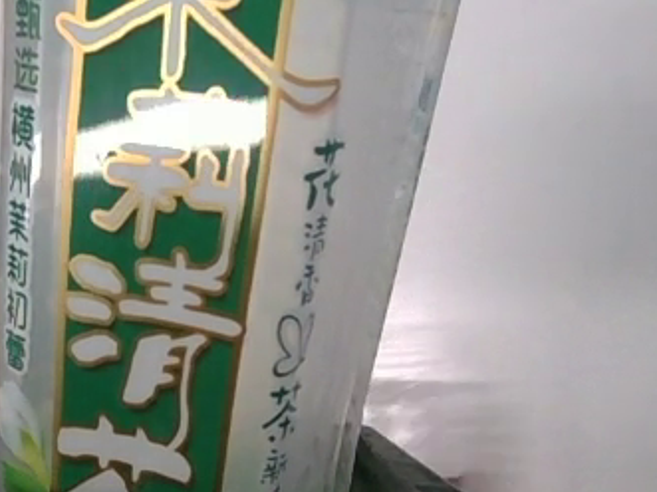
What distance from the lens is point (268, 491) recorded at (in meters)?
0.099

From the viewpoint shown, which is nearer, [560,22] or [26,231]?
[26,231]

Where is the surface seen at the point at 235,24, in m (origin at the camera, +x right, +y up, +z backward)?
(-0.009, 0.021, -0.084)

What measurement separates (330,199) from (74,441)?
0.129 ft

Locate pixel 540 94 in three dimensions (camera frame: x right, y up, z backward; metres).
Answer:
(0.085, 0.062, -0.384)

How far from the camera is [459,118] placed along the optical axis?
1.277ft

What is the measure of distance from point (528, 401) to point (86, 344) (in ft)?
0.974

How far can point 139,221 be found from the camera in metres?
0.087

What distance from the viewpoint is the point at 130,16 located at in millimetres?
84

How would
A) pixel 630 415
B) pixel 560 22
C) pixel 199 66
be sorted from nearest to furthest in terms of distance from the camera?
pixel 199 66, pixel 630 415, pixel 560 22

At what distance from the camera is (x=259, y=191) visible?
0.088 meters

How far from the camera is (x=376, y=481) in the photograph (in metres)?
0.107

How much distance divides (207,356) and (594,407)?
11.64 inches

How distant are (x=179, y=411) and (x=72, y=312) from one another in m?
0.016

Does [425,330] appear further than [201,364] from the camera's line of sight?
Yes

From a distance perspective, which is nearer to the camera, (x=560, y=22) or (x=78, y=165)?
(x=78, y=165)

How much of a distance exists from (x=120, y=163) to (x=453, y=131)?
12.34 inches

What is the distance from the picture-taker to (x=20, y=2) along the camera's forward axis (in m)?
0.087

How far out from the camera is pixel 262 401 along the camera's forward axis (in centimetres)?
9.5

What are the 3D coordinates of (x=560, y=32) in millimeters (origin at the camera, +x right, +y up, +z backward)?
(93, 87, -387)

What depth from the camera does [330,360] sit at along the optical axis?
100 millimetres

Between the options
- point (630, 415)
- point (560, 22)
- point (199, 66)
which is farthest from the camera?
point (560, 22)
